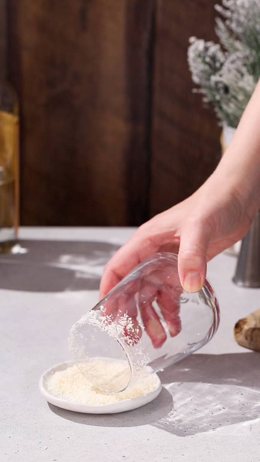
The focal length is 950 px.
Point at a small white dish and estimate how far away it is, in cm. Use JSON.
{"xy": [94, 408], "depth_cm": 72.9}
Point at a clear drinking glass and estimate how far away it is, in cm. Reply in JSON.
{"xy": [145, 324], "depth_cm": 76.8}
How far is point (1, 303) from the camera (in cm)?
97.5
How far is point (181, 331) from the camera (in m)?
0.784
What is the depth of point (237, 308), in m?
0.985
